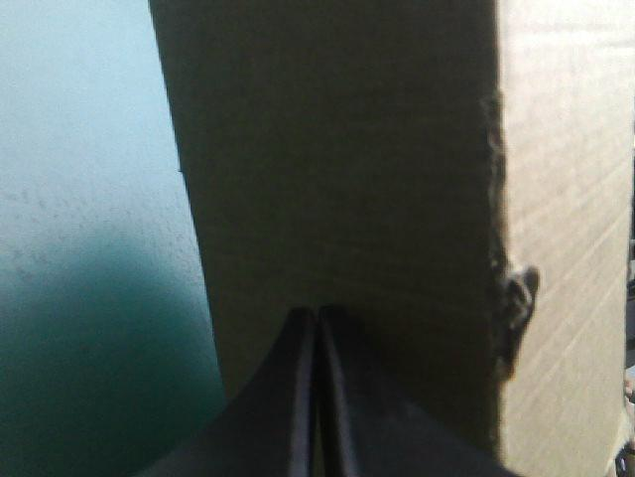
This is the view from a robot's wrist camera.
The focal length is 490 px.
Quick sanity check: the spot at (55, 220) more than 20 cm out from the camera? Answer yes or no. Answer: Yes
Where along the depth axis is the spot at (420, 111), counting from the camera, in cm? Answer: 9.6 cm
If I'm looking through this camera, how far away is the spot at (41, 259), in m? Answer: 0.333 m
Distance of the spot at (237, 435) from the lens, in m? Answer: 0.067 m
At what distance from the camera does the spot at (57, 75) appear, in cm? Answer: 40.3 cm
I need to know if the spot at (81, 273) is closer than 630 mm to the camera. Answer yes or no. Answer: Yes
